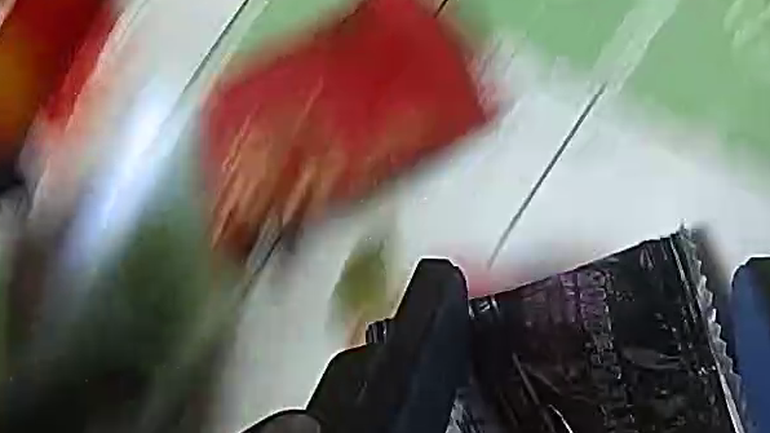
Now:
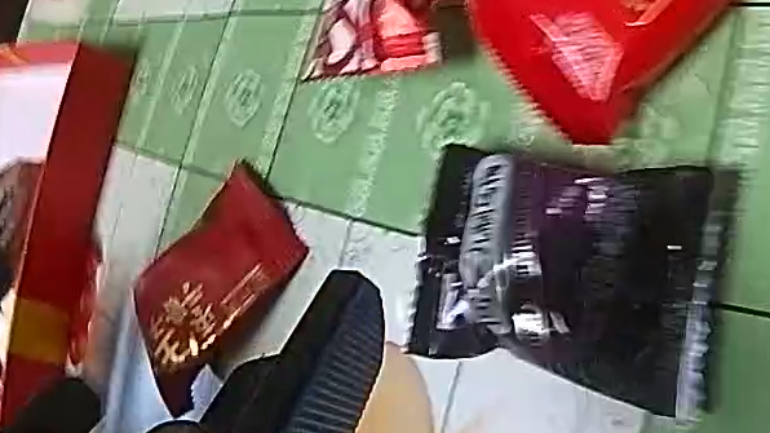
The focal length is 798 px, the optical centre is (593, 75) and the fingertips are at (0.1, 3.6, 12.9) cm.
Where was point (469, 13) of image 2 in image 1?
out of view
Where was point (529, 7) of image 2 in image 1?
out of view
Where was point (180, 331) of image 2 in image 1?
[285, 157]
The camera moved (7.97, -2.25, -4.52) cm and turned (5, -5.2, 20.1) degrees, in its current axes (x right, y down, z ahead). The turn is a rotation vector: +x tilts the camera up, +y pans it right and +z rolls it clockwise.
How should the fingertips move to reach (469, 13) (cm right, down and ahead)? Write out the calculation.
In image 1: out of view, so can't triangulate
Estimated depth ≈ 18.1 cm
Right of the camera = (x − centre x) × depth ÷ focal length = (469 − 593) × 18.1 ÷ 798 = -2.8 cm
Down from the camera = (y − centre y) × depth ÷ focal length = (13 − 75) × 18.1 ÷ 798 = -1.4 cm
From the fingertips = (right, down, depth) − fingertips = (-2.8, -1.4, 18.1) − (0.1, 3.6, 12.9) = (-2.9, -5.0, 5.2) cm
Between the fingers? no
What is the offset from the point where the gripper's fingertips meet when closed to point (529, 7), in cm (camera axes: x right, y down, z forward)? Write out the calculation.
In image 1: out of view, so can't triangulate
Estimated depth ≈ 16.6 cm
Right of the camera = (x − centre x) × depth ÷ focal length = (529 − 593) × 16.6 ÷ 798 = -1.3 cm
Down from the camera = (y − centre y) × depth ÷ focal length = (7 − 75) × 16.6 ÷ 798 = -1.4 cm
From the fingertips = (right, down, depth) − fingertips = (-1.3, -1.4, 16.6) − (0.1, 3.6, 12.9) = (-1.4, -5.0, 3.7) cm
Between the fingers? no
